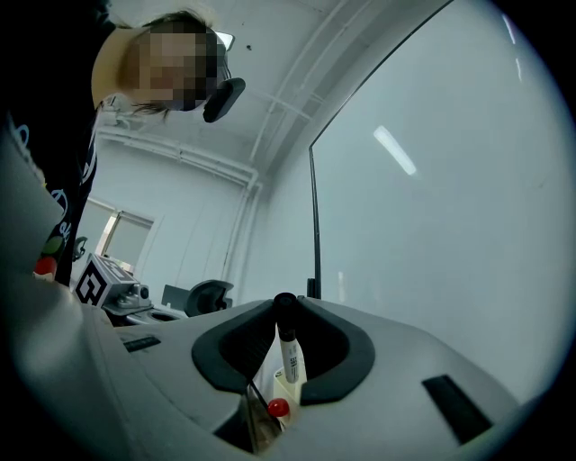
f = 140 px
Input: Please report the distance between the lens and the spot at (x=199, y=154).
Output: 66.1 inches or so.
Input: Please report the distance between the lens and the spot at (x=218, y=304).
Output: 19.8 inches or so.
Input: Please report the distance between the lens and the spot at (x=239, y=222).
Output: 75.7 inches or so.
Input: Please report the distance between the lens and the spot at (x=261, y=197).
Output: 91.3 inches or so.
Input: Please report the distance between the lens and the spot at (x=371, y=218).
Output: 8.4 inches or so.
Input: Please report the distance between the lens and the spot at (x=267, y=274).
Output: 56.5 inches or so.
